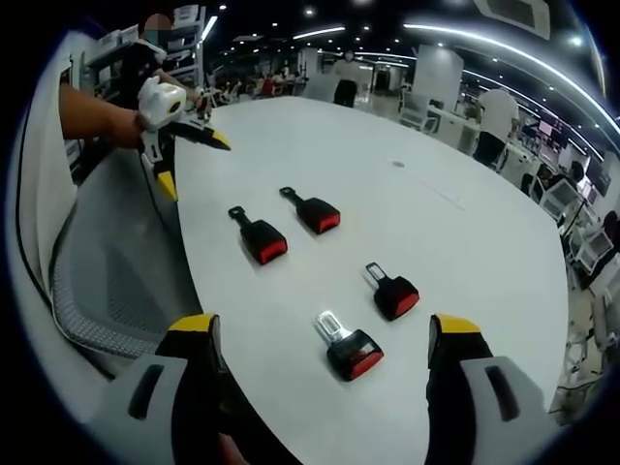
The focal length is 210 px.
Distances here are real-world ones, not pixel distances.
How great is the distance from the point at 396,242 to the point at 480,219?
0.354m

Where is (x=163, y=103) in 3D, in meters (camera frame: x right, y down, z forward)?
(-0.225, -0.191, 0.195)

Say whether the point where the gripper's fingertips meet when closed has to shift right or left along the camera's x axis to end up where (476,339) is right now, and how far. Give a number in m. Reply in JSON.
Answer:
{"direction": "right", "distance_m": 0.074}

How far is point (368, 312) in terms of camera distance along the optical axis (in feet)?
0.834

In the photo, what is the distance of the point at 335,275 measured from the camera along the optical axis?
297 mm

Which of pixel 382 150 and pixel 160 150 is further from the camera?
pixel 382 150

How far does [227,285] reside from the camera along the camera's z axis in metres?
0.268

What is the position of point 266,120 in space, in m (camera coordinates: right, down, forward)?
(-0.248, -0.572, 0.926)

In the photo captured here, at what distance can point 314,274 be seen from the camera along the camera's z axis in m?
0.297

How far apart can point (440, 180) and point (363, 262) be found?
0.505m

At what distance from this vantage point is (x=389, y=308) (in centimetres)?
23.9

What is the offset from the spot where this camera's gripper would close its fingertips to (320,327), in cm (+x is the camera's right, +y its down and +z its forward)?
(0.2, 5.8, 11.0)

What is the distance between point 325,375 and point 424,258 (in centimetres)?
26.3

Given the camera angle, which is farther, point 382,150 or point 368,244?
point 382,150

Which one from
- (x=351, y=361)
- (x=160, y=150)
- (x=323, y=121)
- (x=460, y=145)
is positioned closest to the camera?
(x=351, y=361)

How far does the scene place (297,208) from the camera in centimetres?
37.8

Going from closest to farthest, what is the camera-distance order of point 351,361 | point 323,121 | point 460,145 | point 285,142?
point 351,361 < point 285,142 < point 323,121 < point 460,145

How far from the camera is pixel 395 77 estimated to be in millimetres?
3272

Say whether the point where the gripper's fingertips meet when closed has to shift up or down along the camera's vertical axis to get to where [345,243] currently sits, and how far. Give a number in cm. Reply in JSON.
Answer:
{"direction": "up", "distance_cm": 4.2}

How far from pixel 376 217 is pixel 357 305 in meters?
0.207

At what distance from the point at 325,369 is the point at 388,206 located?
0.362m

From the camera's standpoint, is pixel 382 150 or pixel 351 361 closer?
pixel 351 361

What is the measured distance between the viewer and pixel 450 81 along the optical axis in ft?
7.954

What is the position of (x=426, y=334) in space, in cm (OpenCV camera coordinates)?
(15.4, 14.3, 22.8)

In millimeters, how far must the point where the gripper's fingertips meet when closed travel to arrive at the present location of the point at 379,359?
127

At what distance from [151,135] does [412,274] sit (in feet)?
1.589

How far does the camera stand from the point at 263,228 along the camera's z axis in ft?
1.045
